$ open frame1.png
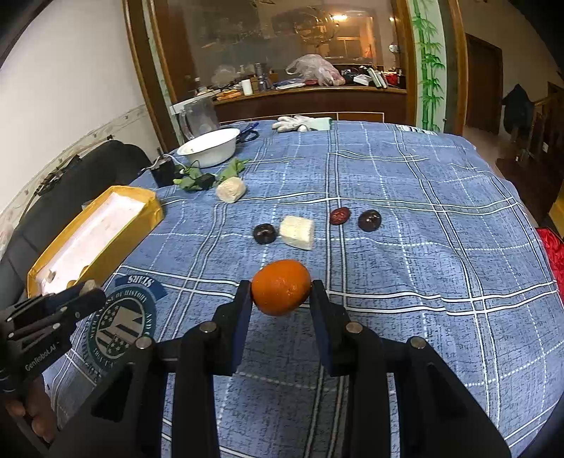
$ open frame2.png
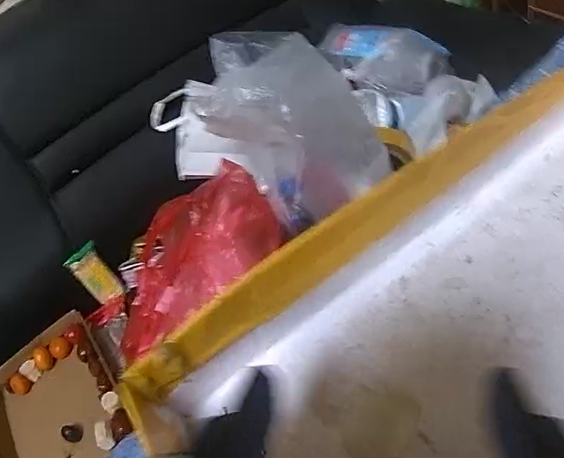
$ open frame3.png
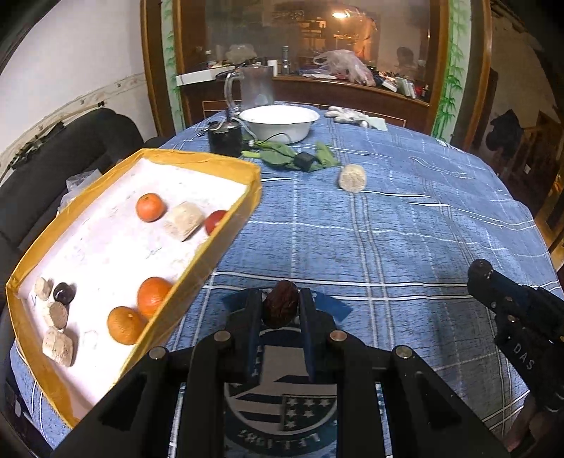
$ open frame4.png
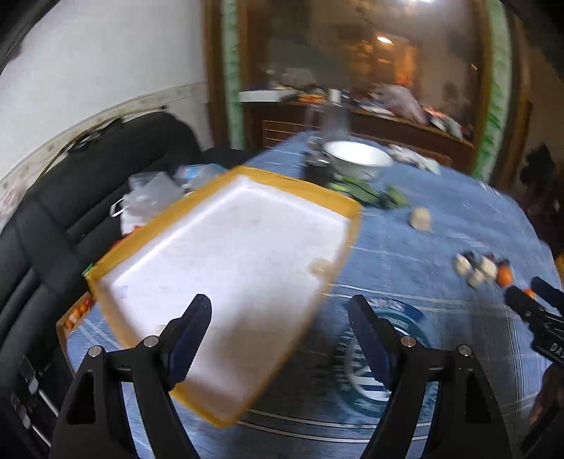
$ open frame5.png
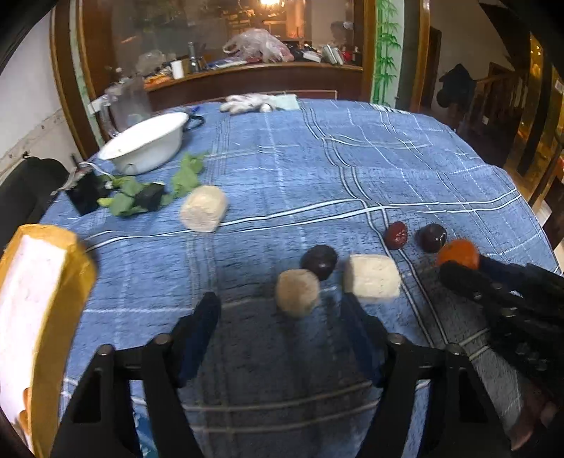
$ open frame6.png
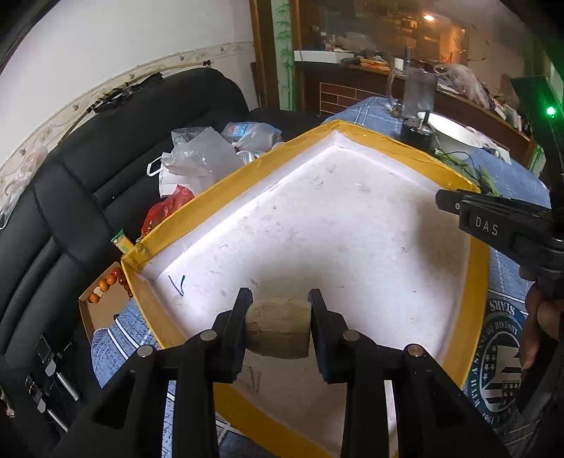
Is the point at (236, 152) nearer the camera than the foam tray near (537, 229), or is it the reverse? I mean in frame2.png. The foam tray near (537, 229).
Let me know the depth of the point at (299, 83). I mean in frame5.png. Approximately 64.1 cm.
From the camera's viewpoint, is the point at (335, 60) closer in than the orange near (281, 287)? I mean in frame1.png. No.
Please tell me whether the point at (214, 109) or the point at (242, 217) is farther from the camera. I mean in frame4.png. The point at (214, 109).
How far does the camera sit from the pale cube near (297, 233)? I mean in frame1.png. Approximately 22.3 cm.
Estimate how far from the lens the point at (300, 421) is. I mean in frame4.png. Approximately 13.6 cm.
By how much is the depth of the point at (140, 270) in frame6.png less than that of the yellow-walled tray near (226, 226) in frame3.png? 3.9 cm.
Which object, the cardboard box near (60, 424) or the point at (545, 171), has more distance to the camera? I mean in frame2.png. The cardboard box near (60, 424).
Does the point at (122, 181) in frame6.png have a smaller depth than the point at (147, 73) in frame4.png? Yes.
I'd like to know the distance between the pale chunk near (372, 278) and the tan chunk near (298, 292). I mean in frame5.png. Approximately 4.6 cm.
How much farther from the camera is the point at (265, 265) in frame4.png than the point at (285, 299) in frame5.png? 13.4 cm.
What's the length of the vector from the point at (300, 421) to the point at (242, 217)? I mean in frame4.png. Approximately 28.0 cm.
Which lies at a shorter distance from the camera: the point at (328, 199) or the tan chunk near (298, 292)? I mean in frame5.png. The tan chunk near (298, 292).
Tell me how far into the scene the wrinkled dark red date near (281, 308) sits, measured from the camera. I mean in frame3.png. Approximately 11.5 cm.
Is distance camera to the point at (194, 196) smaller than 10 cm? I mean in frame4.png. No.
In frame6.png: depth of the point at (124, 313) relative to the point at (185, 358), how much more Approximately 9.1 cm.
